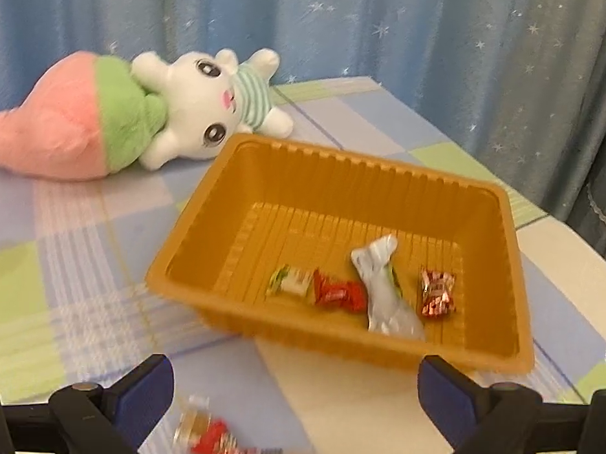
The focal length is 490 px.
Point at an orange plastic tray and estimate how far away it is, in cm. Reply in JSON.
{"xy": [270, 205], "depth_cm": 48.8}
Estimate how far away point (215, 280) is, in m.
0.406
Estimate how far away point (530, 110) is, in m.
1.218
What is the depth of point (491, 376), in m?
0.362
